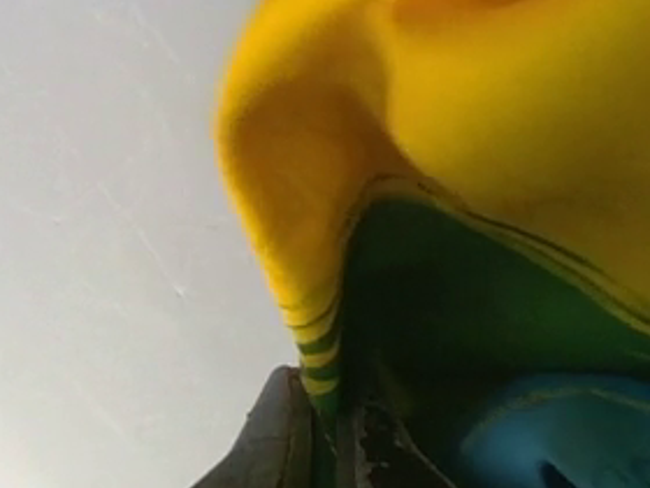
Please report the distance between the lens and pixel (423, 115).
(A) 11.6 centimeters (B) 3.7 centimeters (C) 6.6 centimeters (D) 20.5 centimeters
A
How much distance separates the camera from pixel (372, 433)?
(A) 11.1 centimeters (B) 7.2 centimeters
A
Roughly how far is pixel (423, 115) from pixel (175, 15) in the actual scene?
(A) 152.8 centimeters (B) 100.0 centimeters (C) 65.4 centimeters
C
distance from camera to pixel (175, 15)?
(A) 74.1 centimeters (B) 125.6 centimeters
A
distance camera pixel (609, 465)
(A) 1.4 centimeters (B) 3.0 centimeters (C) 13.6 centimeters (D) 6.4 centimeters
C
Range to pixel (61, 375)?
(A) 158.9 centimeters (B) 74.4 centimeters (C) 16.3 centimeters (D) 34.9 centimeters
B
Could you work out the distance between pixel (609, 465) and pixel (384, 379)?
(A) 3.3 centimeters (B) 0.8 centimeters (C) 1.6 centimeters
A
